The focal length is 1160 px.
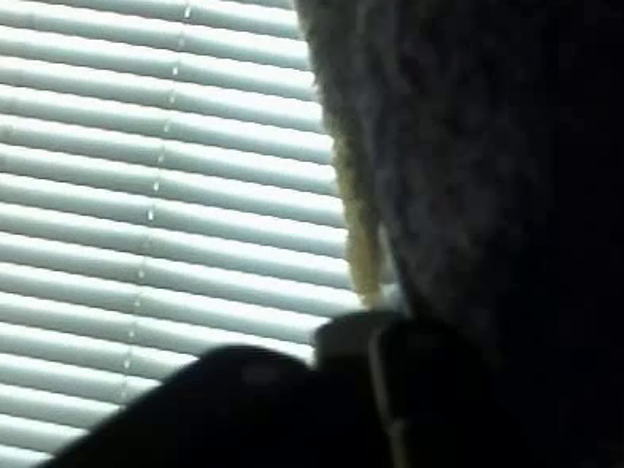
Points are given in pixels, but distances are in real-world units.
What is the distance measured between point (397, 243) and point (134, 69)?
133.8cm

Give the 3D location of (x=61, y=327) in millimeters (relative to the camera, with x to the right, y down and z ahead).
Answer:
(-311, 115, 1444)

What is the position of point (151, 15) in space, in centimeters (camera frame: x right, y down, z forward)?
(-20.1, -27.5, 143.6)

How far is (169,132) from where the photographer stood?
143.9cm

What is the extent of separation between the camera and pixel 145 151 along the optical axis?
4.715 feet

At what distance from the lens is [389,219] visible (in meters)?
0.14

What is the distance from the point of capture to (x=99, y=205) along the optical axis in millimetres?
1440

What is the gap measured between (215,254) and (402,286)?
130.7cm

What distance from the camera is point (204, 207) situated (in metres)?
1.44

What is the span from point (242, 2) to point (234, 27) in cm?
3.4

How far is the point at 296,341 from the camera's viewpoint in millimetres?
1435

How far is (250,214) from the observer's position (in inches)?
56.47

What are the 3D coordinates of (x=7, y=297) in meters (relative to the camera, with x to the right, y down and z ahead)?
(-0.381, 0.078, 1.449)

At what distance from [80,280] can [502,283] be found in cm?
134.8

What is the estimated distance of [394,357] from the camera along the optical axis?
4.88 inches

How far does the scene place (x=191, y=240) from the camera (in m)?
1.44
